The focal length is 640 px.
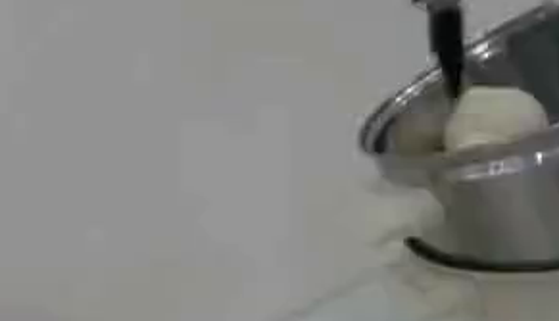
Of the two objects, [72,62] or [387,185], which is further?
[72,62]

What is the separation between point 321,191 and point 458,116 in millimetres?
239

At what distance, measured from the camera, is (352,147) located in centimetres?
72.4

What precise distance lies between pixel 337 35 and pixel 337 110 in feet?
0.264

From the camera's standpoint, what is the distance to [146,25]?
0.679 metres

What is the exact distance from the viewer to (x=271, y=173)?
2.360ft

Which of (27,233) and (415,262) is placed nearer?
(415,262)

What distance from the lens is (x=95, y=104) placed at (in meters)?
0.688

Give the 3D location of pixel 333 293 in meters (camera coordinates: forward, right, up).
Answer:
(0.750, 0.061, -0.156)

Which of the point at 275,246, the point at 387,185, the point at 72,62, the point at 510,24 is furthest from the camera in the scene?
the point at 275,246

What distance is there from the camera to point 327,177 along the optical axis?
72.7 cm

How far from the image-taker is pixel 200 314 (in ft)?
2.421

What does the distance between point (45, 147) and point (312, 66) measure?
309 millimetres

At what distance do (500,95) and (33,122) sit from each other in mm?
475

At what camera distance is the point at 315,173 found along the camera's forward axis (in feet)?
2.376

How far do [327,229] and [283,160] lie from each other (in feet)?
0.314

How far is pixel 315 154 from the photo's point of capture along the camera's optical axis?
72.1 cm

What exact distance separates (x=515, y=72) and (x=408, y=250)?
0.192 m

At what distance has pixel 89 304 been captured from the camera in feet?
2.374

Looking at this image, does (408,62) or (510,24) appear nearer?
(510,24)

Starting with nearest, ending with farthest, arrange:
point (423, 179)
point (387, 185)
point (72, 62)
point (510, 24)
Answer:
1. point (423, 179)
2. point (387, 185)
3. point (510, 24)
4. point (72, 62)

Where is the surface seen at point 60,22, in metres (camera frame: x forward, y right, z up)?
(0.670, -0.236, 0.149)

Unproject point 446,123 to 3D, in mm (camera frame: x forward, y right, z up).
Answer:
(530, 132, 29)
